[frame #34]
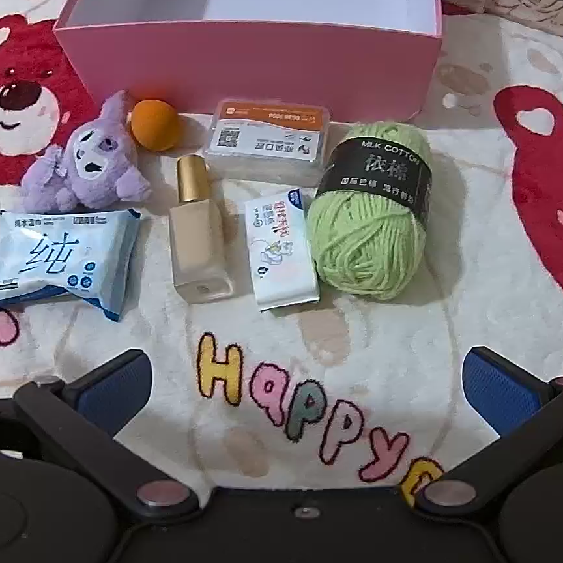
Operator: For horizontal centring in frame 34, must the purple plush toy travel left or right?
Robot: right
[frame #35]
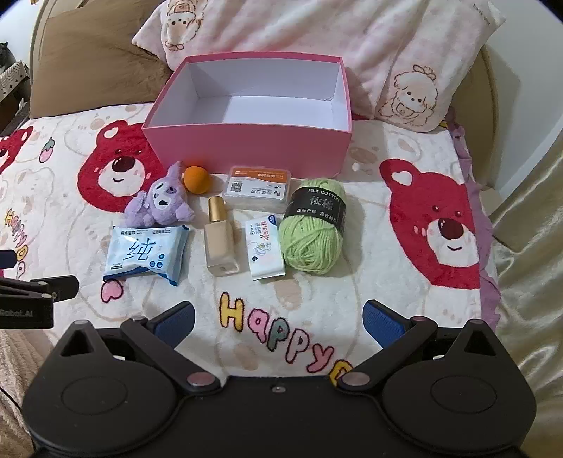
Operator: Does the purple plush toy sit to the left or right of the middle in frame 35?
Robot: left
